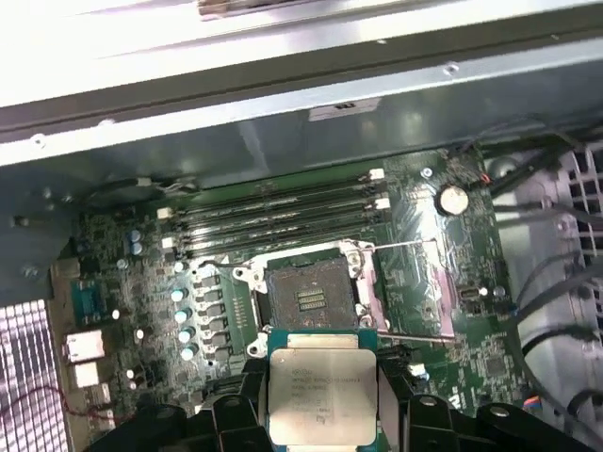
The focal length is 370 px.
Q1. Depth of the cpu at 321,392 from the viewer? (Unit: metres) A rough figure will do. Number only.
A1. 0.14

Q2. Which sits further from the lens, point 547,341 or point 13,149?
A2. point 547,341

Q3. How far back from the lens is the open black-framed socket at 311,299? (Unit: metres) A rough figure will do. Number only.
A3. 0.27

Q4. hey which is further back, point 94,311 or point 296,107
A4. point 94,311

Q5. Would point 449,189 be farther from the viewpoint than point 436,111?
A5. yes

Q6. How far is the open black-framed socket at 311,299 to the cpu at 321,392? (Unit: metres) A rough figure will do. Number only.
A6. 0.12

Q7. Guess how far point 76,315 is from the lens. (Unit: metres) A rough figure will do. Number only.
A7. 0.25

